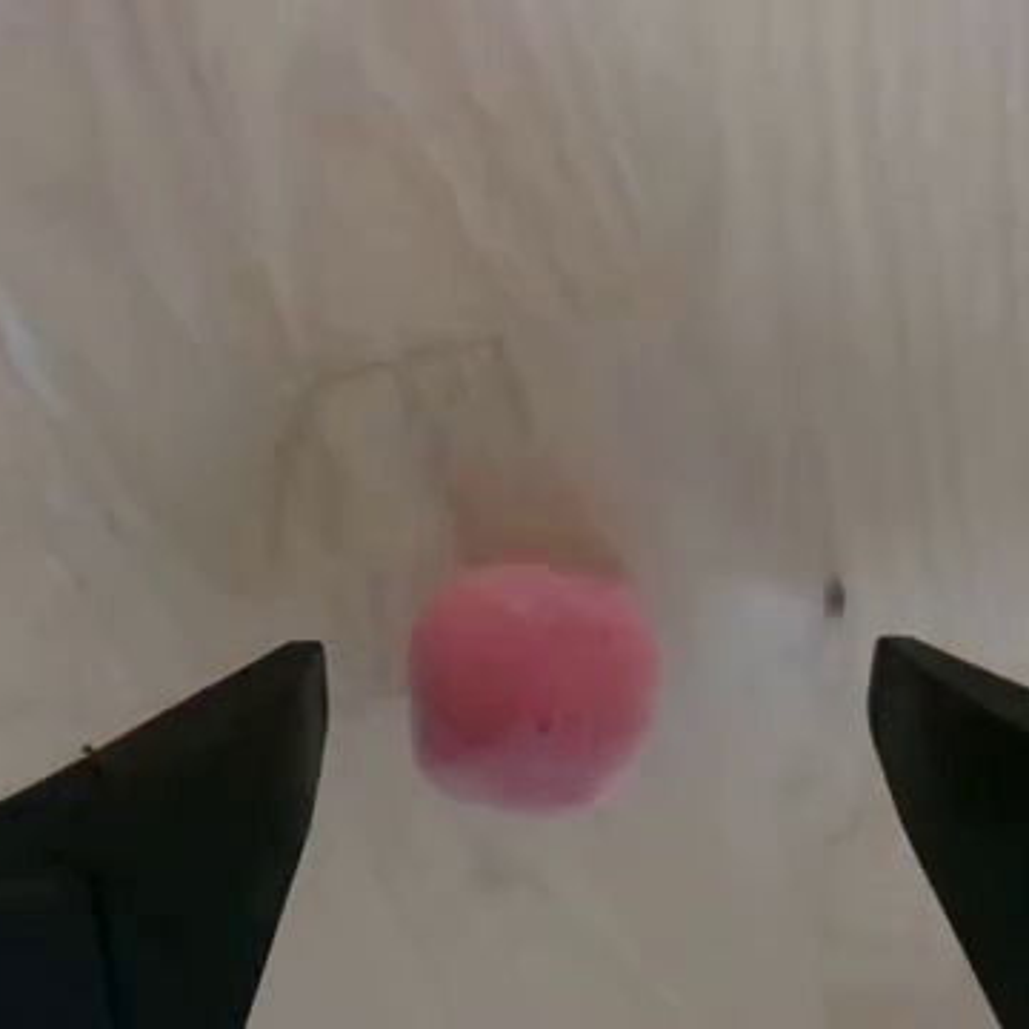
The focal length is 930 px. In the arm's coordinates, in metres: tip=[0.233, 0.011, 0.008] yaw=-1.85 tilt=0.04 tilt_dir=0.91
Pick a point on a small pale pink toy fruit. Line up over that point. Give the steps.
Small pale pink toy fruit: at (533, 681)
Going straight down, the gripper lands at: (593, 657)
Offset right in the picture ≈ -0.008 m
Offset up in the picture ≈ -0.002 m
Picture right, in the arm's axes = (cos(yaw), sin(yaw)) = (cos(-1.85), sin(-1.85)) = (-0.276, -0.961)
Picture up, in the arm's axes = (-sin(yaw), cos(yaw)) = (0.961, -0.276)
Move = offset right · picture right + offset up · picture up = -0.008 · (-0.276, -0.961) + (-0.002) · (0.961, -0.276) = (0.000, 0.008) m
New position = tip + move = (0.233, 0.011) + (0.000, 0.008) = (0.233, 0.019) m
Length of the move = √(0.000² + 0.008²) = 0.008 m
Already lined up (within 0.02 m)? 0.008 < 0.02, so yes
